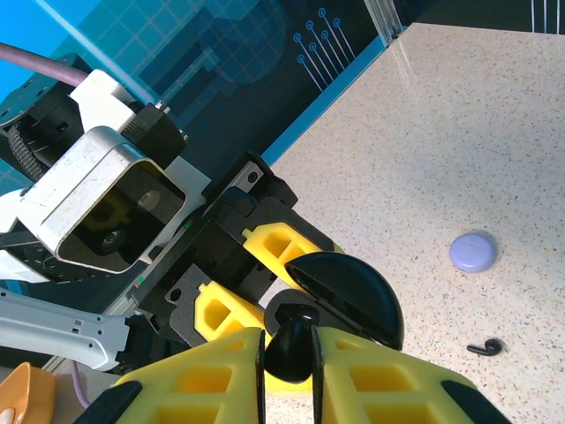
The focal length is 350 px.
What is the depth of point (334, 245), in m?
0.14
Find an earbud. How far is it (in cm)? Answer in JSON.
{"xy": [487, 349], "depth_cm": 35.7}
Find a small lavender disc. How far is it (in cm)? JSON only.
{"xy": [473, 252], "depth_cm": 40.4}
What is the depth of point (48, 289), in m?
0.73
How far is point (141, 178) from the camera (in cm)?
11.5
